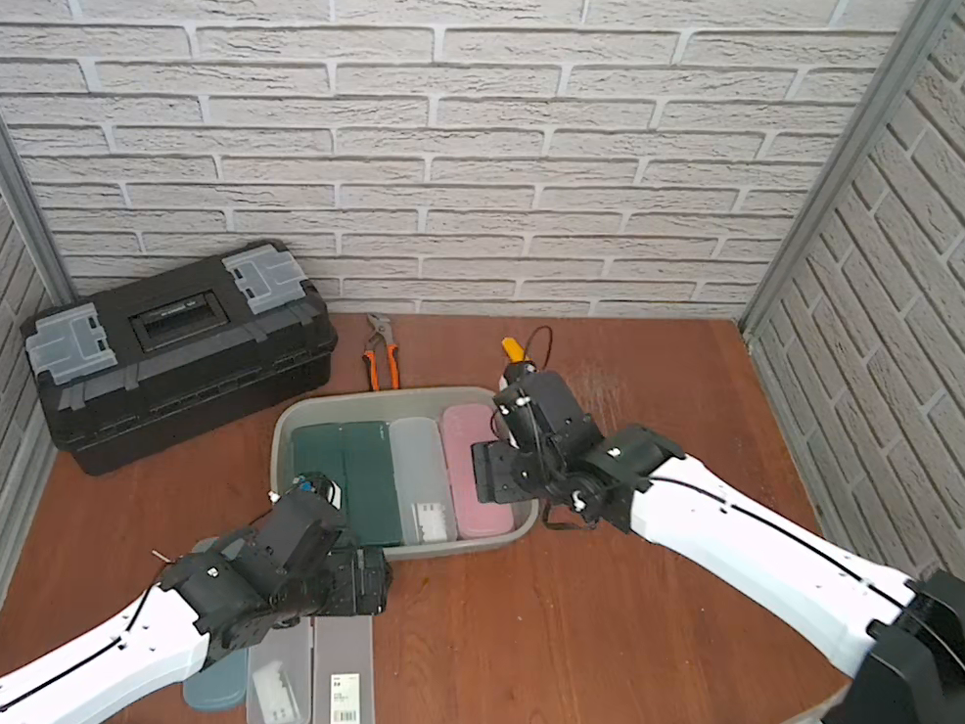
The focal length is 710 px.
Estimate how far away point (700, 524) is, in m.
0.53
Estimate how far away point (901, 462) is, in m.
0.91
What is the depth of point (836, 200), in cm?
102.9
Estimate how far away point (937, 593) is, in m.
0.45
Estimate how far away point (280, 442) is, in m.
1.01
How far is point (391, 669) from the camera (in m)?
0.86
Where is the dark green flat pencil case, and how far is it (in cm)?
(371, 501), 97.9 cm
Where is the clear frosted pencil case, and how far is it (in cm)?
(421, 498), 99.5 cm
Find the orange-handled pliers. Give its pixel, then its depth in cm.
(381, 339), 119.9 cm
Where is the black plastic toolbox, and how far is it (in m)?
(131, 377), 0.930 m
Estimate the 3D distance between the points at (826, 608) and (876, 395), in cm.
64.2
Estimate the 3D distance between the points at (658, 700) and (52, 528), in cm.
82.1
